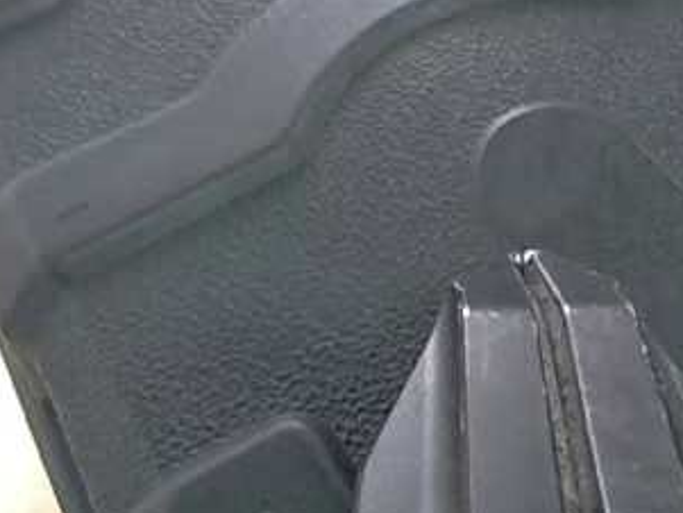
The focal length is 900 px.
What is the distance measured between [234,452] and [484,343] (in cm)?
3.8

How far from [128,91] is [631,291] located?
79 millimetres

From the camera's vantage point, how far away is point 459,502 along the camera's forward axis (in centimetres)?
6.2

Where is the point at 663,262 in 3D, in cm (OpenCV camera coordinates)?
(4.0, 0.1, 10.7)

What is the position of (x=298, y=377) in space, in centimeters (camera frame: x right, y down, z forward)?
(-0.5, 1.4, 10.7)

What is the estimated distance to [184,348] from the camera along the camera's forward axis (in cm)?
11.2

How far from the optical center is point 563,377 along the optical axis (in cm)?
7.0

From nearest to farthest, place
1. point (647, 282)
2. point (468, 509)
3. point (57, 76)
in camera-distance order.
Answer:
1. point (468, 509)
2. point (647, 282)
3. point (57, 76)

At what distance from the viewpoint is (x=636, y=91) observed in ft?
0.39

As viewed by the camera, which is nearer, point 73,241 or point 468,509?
point 468,509

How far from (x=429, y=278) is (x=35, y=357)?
52 mm

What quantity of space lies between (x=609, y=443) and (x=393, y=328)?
0.05 m

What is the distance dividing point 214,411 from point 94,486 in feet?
0.06

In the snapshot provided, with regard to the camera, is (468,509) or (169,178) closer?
(468,509)

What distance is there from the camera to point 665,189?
0.11 metres

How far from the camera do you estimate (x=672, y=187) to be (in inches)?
4.38

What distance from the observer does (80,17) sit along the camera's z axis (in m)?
0.15

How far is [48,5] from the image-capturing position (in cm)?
14.8

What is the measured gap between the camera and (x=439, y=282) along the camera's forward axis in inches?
4.37

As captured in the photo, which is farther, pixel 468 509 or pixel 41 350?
pixel 41 350

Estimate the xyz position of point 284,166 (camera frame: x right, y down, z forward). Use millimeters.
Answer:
(-7, -12, 121)

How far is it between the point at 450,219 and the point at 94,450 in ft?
0.17

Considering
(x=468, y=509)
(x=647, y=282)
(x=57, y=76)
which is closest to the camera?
(x=468, y=509)
